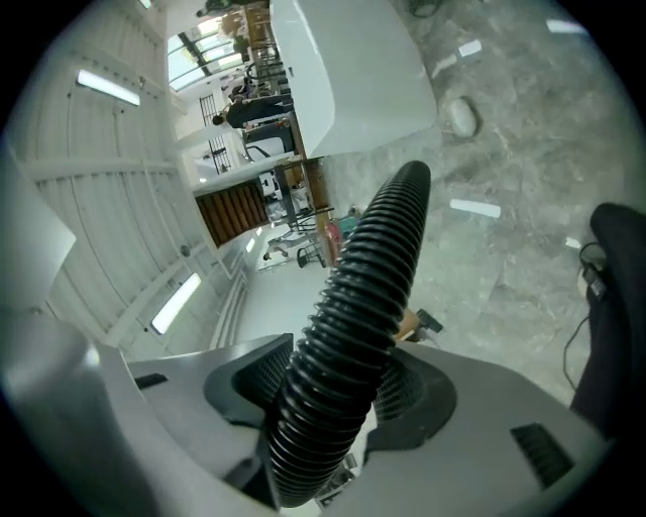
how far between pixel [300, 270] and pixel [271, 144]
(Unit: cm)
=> 310.7
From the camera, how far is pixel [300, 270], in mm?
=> 4146
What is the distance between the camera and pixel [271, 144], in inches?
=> 104.1
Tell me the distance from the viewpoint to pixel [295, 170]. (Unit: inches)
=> 107.5
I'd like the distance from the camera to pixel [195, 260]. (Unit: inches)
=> 98.1
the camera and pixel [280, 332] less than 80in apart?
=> No.
